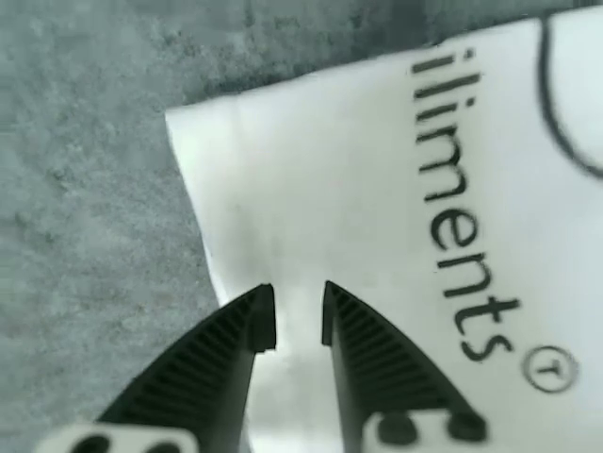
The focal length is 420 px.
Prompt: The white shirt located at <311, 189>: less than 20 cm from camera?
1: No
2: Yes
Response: 2: Yes

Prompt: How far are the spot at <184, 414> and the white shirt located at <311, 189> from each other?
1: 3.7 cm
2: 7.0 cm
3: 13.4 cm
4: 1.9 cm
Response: 2: 7.0 cm

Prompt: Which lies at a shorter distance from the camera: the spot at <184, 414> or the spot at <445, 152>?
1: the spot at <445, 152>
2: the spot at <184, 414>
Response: 2: the spot at <184, 414>

